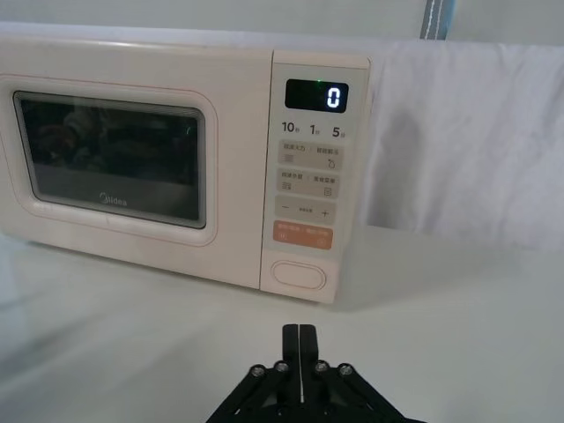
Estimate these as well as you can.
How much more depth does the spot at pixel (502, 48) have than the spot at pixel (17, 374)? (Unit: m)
0.267
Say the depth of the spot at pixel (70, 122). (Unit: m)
0.361
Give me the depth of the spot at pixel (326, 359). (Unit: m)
0.312
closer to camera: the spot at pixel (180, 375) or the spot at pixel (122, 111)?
spot at pixel (180, 375)
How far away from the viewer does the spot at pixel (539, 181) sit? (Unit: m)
0.580
